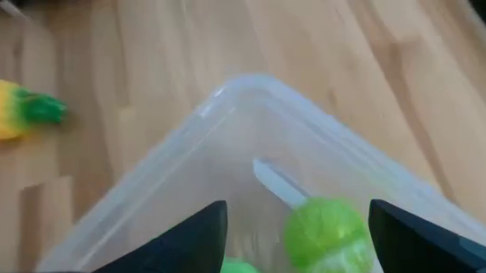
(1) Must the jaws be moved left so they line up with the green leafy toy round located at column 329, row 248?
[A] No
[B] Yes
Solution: A
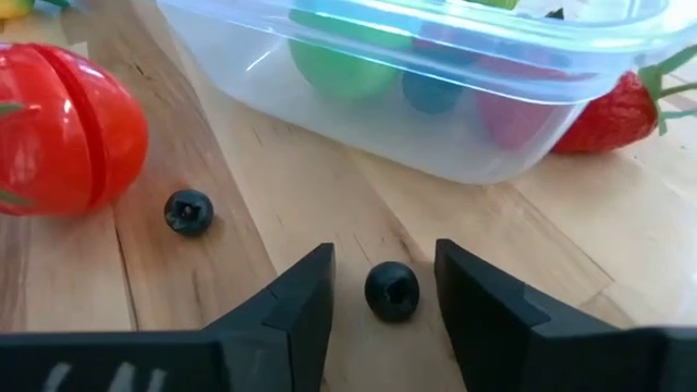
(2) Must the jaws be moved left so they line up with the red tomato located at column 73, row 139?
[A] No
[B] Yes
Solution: B
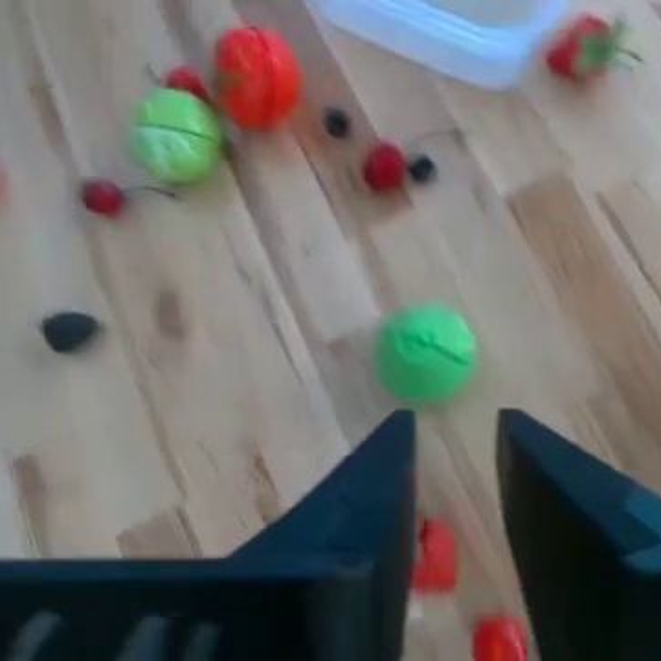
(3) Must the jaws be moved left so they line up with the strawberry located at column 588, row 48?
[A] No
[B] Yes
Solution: A
